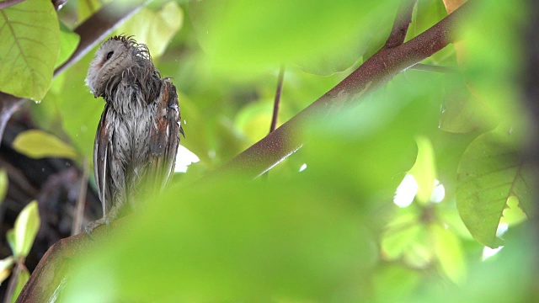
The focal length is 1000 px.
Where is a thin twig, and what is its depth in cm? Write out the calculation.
Position in the image: (80, 201)
Endpoints: (74, 235), (87, 160)
Size in the image = sqrt((87 - 74)**2 + (235 - 160)**2) = 76 px
Real size ~ 16.2 cm
Depth = focal length * real size / size in the image = 1000 * 16.2 / 76 = 213.2 cm
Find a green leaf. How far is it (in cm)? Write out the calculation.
Position in the image: (490, 183)
Endpoints: (478, 241), (502, 129)
Size in the image = sqrt((502 - 478)**2 + (241 - 129)**2) = 115 px
Real size ~ 16.3 cm
Depth = focal length * real size / size in the image = 1000 * 16.3 / 115 = 141.7 cm
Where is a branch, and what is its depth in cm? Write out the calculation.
Position in the image: (277, 98)
Endpoints: (271, 131), (282, 66)
Size in the image = sqrt((282 - 271)**2 + (131 - 66)**2) = 66 px
Real size ~ 11.4 cm
Depth = focal length * real size / size in the image = 1000 * 11.4 / 66 = 172.7 cm
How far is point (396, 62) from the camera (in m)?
1.38
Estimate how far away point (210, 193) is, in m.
0.87
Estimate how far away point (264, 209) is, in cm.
87.0
